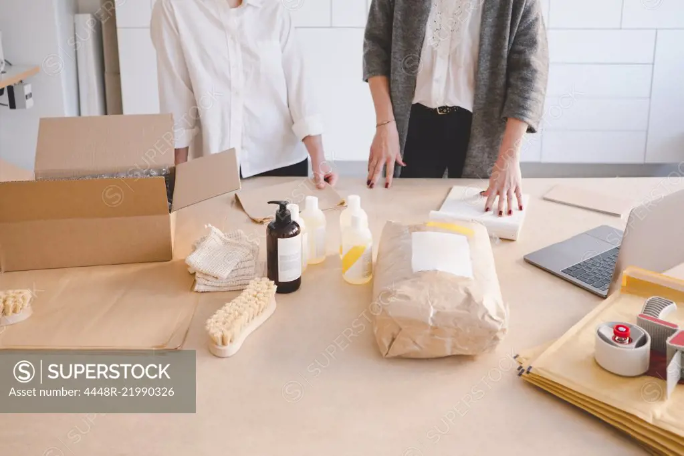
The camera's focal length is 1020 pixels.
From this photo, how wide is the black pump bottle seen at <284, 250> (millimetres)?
Looks like 65 millimetres.
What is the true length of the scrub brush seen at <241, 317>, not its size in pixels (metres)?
0.164 metres.
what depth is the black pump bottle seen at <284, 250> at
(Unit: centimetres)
About 188.2 centimetres from the camera.
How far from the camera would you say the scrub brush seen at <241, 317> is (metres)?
Estimated at 1.772 metres.
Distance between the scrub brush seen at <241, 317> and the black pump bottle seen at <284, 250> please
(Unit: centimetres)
Around 17.3 centimetres.
